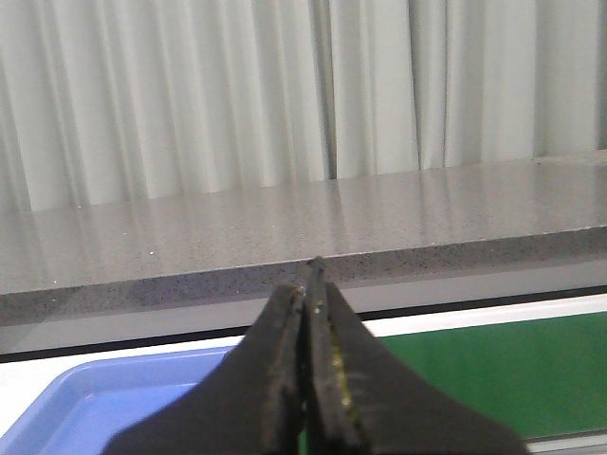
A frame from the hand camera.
Q: Distance from the green belt at pixel [493, 374] to the spot at pixel [239, 169]?
A: about 95.0cm
Q: Between the blue tray at pixel [115, 409] and the green belt at pixel [493, 374], which is nearer the lens?
A: the green belt
Q: I'm wondering how far the blue tray at pixel [115, 409] is from the spot at pixel [119, 115].
A: about 84.9cm
Q: From the camera, how far is the spot at pixel [118, 101]?
A: about 115.9cm
Q: Range to the spot at pixel [287, 51]?
A: about 116.2cm
Q: Roughly how far is the spot at pixel [287, 51] from the spot at pixel [261, 411] in the actual scene?
A: about 117.3cm
Q: What depth would a depth sensor at the camera report for the spot at pixel [119, 115]?
A: about 116.8cm
